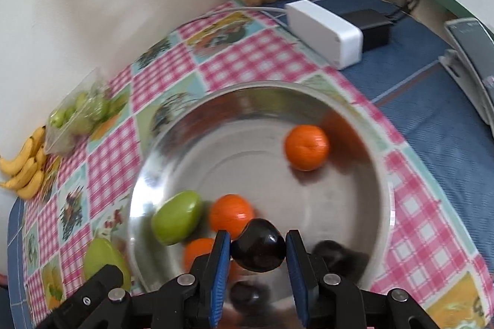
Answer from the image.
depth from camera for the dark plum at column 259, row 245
around 11 cm
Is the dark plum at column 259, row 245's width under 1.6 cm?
nope
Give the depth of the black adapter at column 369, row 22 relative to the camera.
around 19 cm
